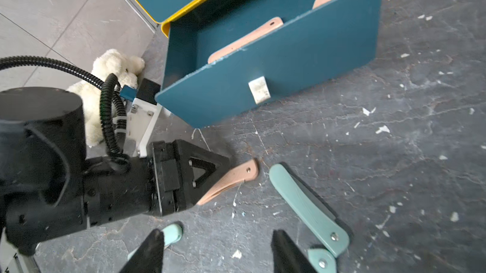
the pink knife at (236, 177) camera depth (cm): 26.5
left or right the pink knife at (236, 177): right
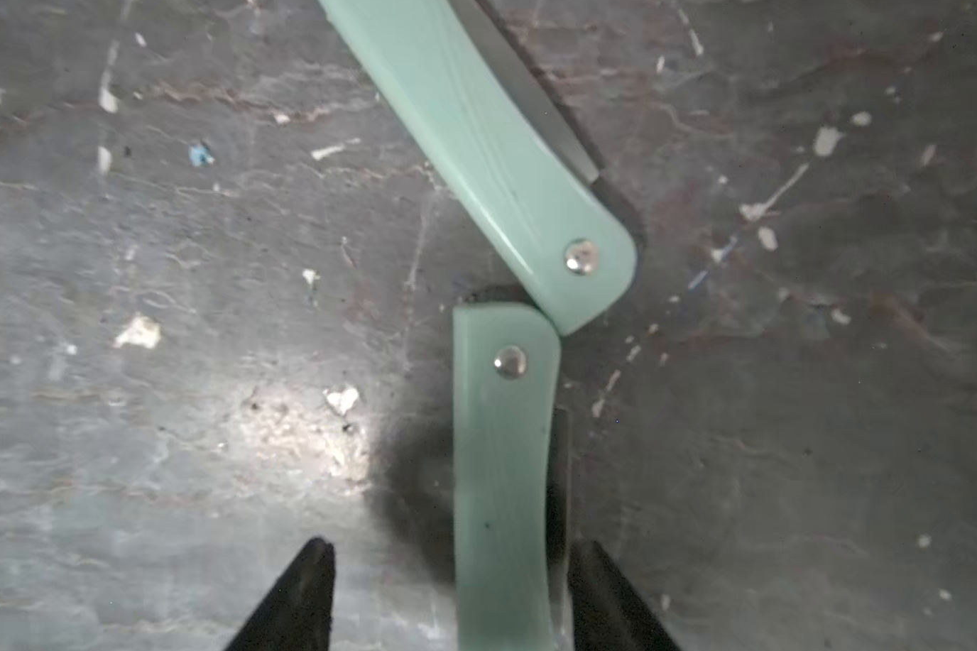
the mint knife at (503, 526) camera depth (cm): 10.3
